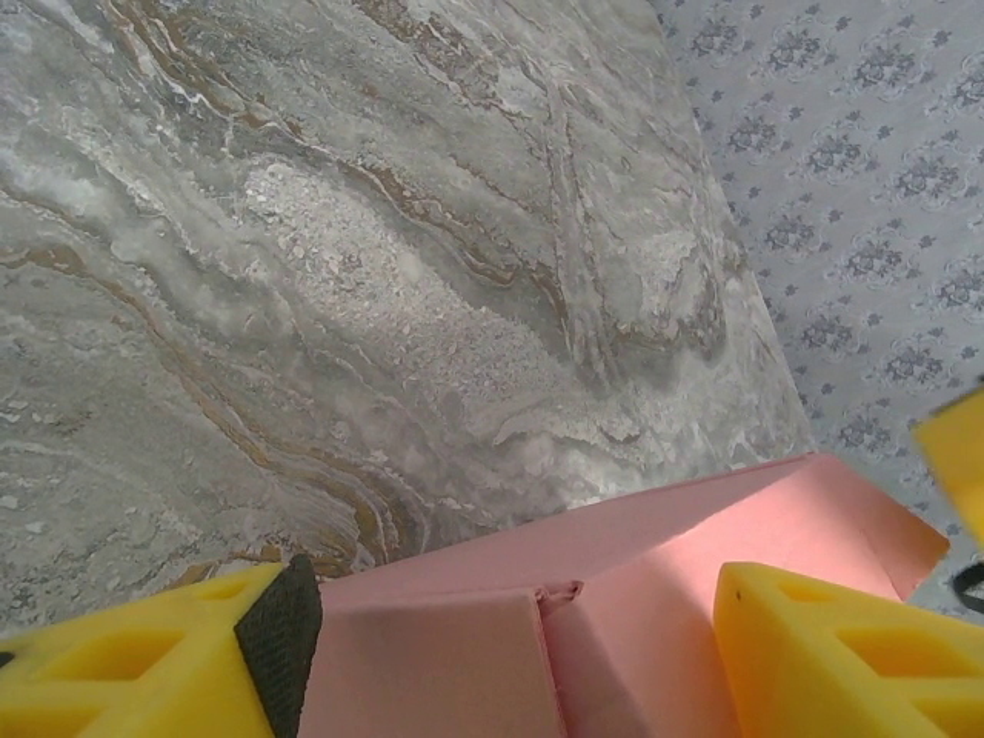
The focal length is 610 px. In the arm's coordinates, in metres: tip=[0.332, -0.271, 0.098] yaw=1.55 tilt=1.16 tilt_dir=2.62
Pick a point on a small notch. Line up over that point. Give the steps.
Small notch: at (557, 591)
Going straight down, the gripper lands at: (508, 597)
Error right in the picture ≈ -0.006 m, after correcting for the viewing angle (in raw pixels, the point is right of the landing spot)
Error up in the picture ≈ -0.001 m
Picture right, in the arm's axes = (cos(yaw), sin(yaw)) = (cos(1.55), sin(1.55)) = (0.021, 1.000)
Picture up, in the arm's axes = (-sin(yaw), cos(yaw)) = (-1.000, 0.021)
Move = error right * picture right + error up * picture up = -0.006 * (0.021, 1.000) + (-0.001) * (-1.000, 0.021) = (0.001, -0.006) m
Goal = tip + move = (0.332, -0.271) + (0.001, -0.006) = (0.333, -0.277) m
Length of the move = sqrt(0.001^2 + (-0.006)^2) = 0.006 m
Already lined up (within 0.02 m)? 0.006 < 0.02, so yes
